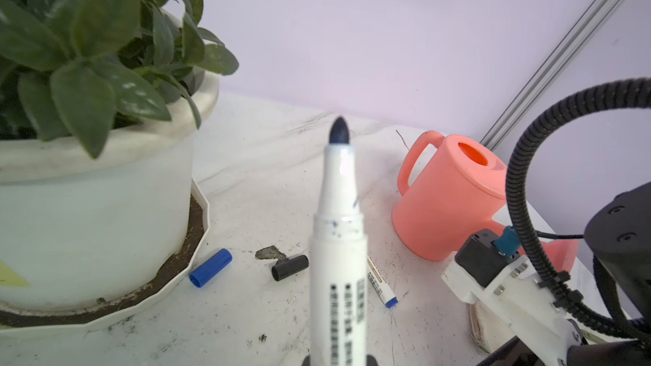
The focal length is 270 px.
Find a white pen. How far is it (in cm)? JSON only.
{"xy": [347, 258], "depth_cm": 5.5}
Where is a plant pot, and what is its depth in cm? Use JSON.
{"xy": [76, 226], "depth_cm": 13.0}
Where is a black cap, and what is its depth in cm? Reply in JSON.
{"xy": [285, 268], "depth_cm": 25.0}
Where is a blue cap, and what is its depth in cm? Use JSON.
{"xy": [221, 259], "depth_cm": 23.2}
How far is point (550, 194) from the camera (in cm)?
61.4
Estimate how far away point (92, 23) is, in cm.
7.1
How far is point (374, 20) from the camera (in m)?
0.407
